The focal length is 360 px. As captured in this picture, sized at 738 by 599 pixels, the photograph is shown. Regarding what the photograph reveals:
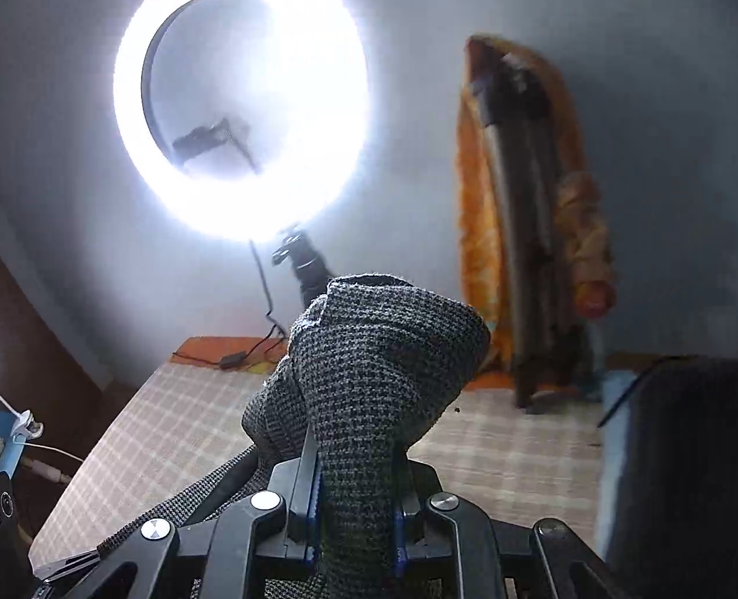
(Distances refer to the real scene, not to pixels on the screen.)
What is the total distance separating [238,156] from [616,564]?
1.467 ft

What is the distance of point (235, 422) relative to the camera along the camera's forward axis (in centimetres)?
42.9

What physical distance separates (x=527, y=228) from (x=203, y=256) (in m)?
0.463

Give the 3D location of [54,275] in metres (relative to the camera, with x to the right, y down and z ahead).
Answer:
(-1.169, -0.131, 0.959)

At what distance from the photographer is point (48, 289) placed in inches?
43.68

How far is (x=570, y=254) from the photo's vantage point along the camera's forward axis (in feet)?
0.727

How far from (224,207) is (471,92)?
22.5 centimetres

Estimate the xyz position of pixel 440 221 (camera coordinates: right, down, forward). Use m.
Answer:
(0.067, -0.073, 0.326)

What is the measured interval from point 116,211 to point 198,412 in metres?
0.415

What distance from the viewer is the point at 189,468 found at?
15.04 inches

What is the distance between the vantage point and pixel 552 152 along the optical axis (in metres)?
0.188

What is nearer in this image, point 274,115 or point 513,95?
point 513,95

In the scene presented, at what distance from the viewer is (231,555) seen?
0.167 ft

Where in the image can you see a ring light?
(239, 97)

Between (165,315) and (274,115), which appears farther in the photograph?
(165,315)

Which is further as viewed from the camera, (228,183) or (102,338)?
(102,338)

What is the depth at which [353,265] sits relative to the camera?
403mm

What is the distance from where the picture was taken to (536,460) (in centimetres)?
26.4
